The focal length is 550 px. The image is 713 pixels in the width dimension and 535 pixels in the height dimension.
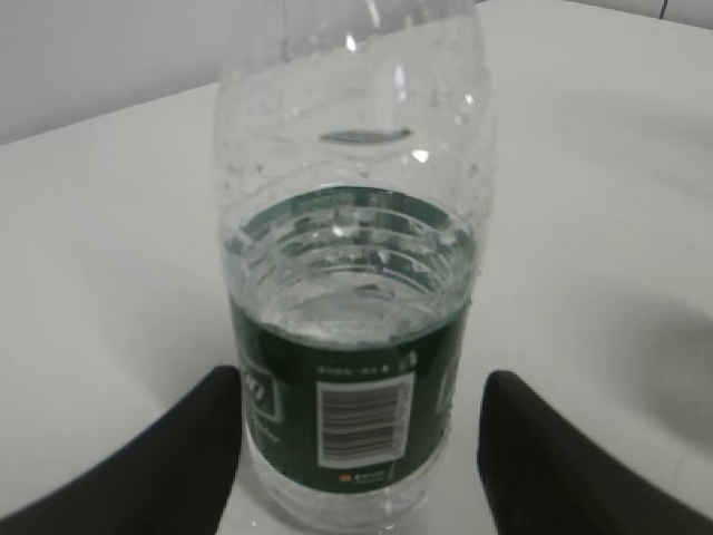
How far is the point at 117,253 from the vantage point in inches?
10.13

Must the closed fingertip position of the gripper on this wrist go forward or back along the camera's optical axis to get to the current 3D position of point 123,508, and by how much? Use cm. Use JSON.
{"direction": "back", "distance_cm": 5.1}

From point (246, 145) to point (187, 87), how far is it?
5.12 inches

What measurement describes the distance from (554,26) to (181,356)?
1.870ft

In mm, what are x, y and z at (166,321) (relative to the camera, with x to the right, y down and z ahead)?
(-77, 29, 222)

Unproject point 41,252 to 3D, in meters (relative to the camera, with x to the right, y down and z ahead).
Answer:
(-0.146, 0.001, 0.256)

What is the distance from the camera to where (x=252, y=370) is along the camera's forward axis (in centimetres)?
12.4

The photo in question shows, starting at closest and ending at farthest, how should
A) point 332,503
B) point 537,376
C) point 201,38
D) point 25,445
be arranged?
point 332,503 → point 25,445 → point 537,376 → point 201,38

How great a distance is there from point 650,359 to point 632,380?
0.052ft

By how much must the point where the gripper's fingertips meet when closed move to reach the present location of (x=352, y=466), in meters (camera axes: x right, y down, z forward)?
(-0.003, 0.020, 0.010)

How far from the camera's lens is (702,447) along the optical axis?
183 millimetres

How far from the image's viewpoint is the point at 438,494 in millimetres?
167

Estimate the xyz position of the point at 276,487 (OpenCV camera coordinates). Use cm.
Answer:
(-2.1, 6.4, 14.7)

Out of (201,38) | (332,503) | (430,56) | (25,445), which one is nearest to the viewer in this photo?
(332,503)

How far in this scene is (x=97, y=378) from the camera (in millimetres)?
198

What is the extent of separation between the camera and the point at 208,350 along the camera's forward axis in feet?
0.691

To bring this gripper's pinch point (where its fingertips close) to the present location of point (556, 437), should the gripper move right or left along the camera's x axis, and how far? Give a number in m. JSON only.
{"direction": "right", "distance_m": 0.030}

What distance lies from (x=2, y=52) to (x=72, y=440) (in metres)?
0.273

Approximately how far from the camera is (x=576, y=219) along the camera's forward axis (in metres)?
0.295

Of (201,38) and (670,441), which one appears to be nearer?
(670,441)

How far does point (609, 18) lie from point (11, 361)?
0.686 m

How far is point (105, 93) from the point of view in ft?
1.296

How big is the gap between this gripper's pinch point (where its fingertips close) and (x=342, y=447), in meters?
0.016

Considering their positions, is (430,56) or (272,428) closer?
(272,428)

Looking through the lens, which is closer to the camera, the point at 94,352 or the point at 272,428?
the point at 272,428

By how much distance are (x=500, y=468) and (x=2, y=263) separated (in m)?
0.237

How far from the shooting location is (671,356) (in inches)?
8.52
